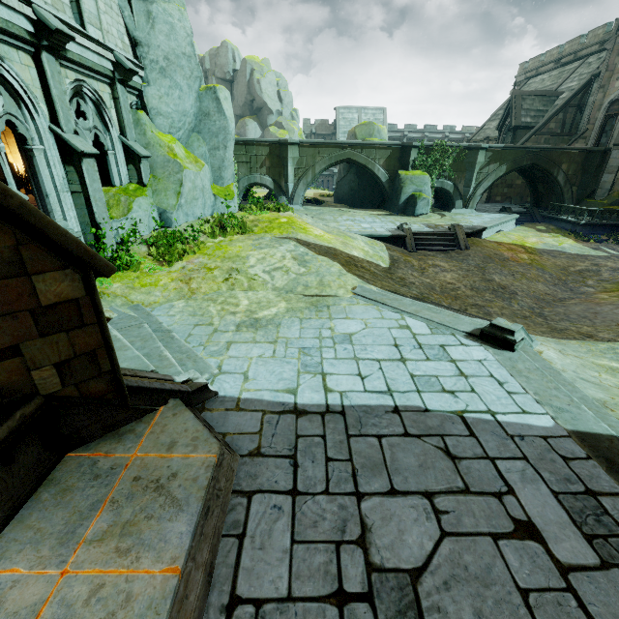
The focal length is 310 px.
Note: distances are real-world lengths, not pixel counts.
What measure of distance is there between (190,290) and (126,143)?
21.3 ft

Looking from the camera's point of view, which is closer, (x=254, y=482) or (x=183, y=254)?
(x=254, y=482)

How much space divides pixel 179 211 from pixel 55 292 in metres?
10.1

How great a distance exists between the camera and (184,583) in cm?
257

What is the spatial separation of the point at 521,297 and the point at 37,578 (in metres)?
14.6

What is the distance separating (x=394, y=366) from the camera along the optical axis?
5711 millimetres

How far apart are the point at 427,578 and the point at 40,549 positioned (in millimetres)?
3385

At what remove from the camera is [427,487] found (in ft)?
11.7

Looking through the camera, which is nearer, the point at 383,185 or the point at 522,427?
the point at 522,427

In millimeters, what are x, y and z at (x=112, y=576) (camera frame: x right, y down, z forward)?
(-1587, 2157, 2496)

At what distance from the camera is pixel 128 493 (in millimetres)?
3119

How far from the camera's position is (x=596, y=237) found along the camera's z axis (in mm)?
22141

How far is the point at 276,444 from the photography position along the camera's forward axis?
4059mm

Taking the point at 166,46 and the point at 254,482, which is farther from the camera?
the point at 166,46

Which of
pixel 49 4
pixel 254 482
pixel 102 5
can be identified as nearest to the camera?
pixel 254 482

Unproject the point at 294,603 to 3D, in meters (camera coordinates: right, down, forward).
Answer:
(-0.13, 2.47, 2.60)

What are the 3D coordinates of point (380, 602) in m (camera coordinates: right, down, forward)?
(0.60, 2.48, 2.62)

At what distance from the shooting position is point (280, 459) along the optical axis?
12.7 ft

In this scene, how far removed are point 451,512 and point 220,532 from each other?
2418mm

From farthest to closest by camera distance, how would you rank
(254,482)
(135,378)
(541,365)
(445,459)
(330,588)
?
(541,365) → (135,378) → (445,459) → (254,482) → (330,588)

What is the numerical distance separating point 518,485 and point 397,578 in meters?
1.89

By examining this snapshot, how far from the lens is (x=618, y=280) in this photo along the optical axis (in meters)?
14.7

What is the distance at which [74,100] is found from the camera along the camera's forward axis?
29.7 ft
